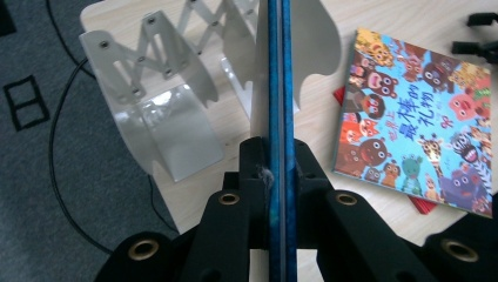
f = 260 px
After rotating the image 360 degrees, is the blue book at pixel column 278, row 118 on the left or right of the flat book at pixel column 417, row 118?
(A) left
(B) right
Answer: (A)
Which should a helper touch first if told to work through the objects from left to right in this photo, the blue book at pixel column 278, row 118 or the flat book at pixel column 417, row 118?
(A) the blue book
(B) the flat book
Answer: (A)
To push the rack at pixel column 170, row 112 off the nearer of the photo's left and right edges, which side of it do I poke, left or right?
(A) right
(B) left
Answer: (A)
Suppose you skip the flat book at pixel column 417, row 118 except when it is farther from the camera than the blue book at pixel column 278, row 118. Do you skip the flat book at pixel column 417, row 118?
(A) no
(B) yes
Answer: (A)
